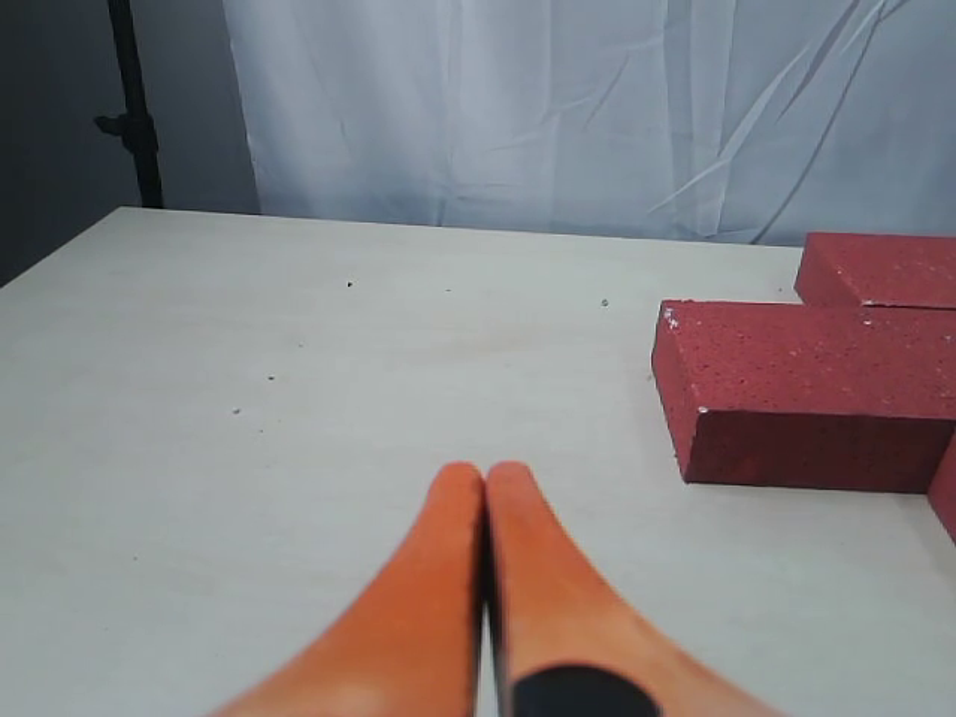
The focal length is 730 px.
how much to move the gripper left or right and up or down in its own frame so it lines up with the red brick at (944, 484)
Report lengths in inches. Go 9 inches to the right and 5 inches down.
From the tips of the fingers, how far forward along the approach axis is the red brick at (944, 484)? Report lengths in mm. Roughly 225 millimeters.
